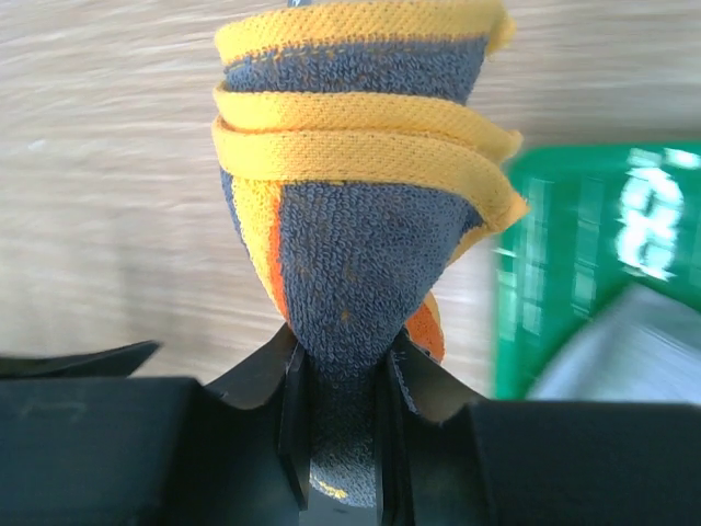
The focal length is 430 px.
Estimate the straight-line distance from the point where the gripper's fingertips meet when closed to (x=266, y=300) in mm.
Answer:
209

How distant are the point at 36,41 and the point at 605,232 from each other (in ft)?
1.49

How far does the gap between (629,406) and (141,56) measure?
380mm

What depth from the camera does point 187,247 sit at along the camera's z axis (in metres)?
0.36

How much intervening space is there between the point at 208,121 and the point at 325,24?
26.6 cm

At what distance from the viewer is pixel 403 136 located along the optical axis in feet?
0.27

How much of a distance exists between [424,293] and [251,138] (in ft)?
0.16

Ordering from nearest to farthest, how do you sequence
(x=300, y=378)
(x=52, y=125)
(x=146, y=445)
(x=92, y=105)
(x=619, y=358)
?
(x=146, y=445) → (x=300, y=378) → (x=619, y=358) → (x=92, y=105) → (x=52, y=125)

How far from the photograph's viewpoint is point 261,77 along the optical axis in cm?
8.6

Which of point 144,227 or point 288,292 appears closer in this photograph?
point 288,292

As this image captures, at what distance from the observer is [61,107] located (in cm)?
36.6

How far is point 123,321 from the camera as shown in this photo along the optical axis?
419mm

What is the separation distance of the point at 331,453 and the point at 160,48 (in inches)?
12.74

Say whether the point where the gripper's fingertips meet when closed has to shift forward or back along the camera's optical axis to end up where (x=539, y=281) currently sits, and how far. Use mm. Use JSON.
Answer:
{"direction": "forward", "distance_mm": 115}

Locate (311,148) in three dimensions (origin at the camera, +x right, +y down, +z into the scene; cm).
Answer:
(-0.8, -2.2, 8.4)

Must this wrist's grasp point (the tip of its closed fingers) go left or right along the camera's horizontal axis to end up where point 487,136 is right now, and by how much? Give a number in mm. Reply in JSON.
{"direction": "right", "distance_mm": 31}

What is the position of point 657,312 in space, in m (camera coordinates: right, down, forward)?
(0.175, 0.029, 0.243)

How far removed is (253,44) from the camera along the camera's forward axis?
8.5cm

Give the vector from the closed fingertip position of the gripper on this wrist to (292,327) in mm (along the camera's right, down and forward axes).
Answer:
(-11, -3, -52)

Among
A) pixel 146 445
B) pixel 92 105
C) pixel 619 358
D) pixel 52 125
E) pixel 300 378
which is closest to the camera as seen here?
pixel 146 445

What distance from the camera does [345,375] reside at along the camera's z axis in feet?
0.32

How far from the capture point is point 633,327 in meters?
0.25

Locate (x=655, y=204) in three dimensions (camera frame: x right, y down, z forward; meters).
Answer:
(0.165, -0.032, 0.231)

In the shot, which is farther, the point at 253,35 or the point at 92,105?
the point at 92,105

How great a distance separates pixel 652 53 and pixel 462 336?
19.1 cm

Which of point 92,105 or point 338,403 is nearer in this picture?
point 338,403

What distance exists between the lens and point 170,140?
335 millimetres
